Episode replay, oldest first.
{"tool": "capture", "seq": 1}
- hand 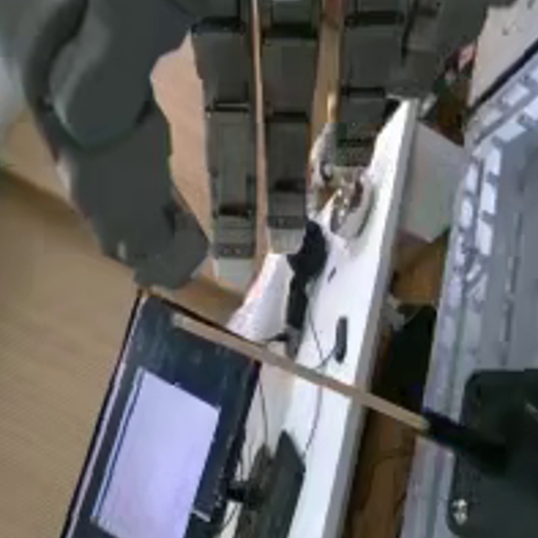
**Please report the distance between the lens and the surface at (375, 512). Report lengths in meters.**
1.6 metres.

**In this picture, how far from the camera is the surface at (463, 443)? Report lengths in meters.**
0.2 metres.

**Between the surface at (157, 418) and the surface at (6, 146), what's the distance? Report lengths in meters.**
2.2 metres.

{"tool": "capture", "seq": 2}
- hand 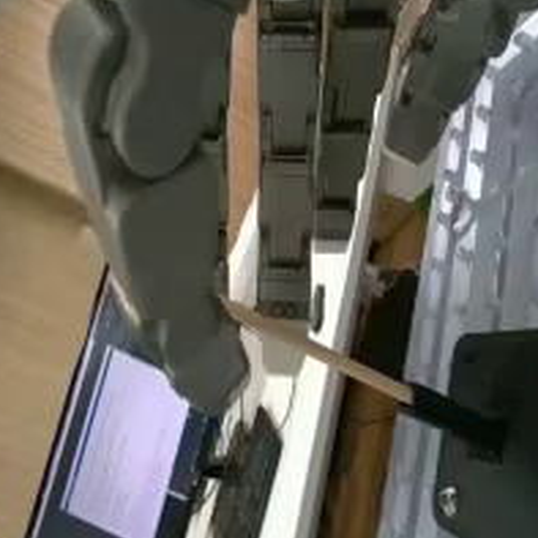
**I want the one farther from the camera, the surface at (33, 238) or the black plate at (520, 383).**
The surface at (33, 238).

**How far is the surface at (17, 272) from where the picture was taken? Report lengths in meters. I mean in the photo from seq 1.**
2.4 metres.

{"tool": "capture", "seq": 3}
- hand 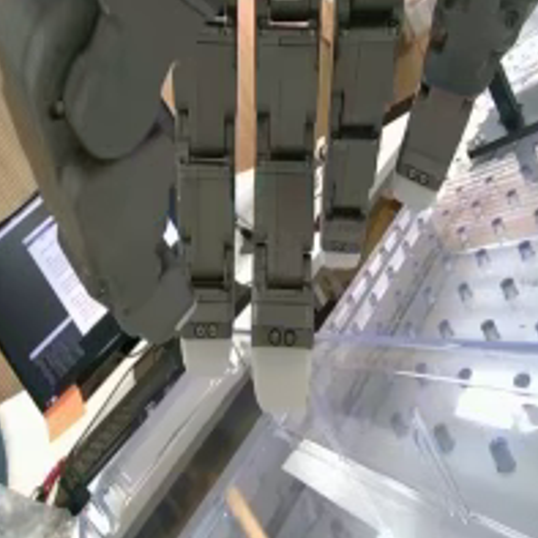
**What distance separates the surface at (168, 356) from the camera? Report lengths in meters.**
0.8 metres.

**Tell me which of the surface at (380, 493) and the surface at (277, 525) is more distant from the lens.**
The surface at (277, 525).

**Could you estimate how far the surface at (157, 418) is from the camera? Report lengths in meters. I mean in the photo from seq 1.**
0.9 metres.

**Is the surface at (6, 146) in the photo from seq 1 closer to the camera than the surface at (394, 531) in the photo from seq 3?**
No.

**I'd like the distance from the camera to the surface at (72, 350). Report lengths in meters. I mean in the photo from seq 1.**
2.4 metres.

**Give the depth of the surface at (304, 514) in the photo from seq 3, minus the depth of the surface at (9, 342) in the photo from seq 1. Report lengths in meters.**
-2.2 metres.

